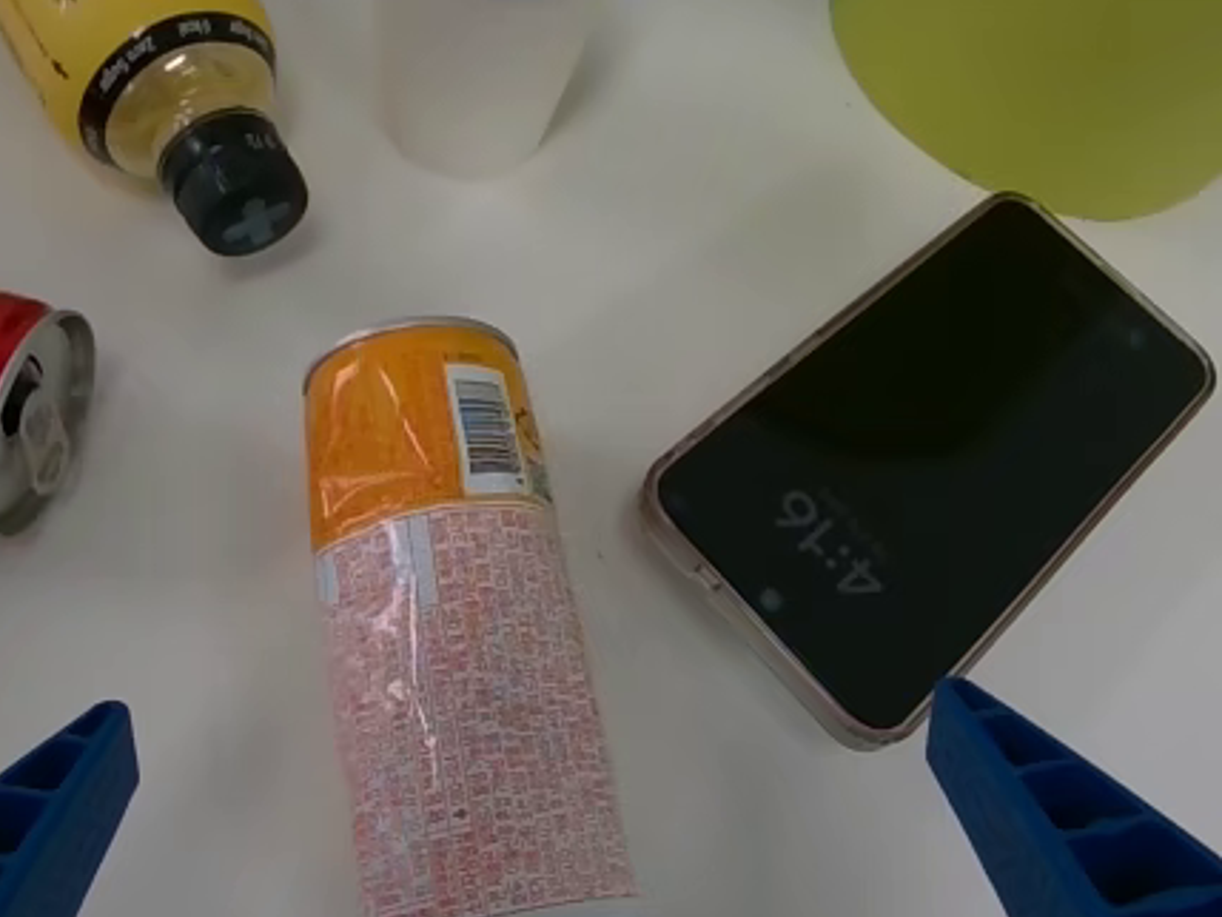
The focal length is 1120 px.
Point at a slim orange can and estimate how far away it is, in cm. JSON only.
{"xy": [468, 733], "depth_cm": 20.4}
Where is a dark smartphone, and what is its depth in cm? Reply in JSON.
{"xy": [873, 514], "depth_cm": 25.8}
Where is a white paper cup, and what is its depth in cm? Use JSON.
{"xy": [502, 27], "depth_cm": 27.5}
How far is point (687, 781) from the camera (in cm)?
25.9
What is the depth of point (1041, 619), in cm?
29.7
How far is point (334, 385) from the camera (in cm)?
24.5
